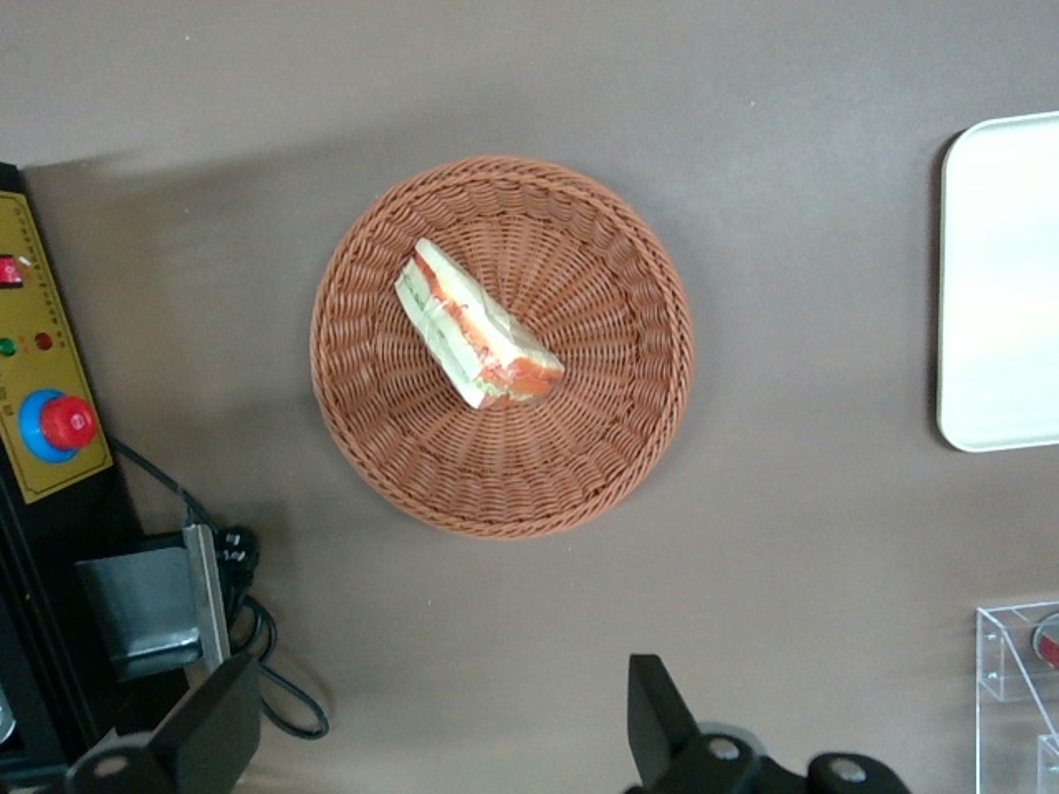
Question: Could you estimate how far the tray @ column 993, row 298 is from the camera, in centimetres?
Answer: 52.2 centimetres

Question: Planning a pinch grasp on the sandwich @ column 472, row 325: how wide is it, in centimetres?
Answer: 5.7 centimetres

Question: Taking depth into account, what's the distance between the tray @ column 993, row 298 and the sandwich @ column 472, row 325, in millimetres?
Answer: 428 millimetres

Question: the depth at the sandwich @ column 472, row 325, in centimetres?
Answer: 43.7 centimetres

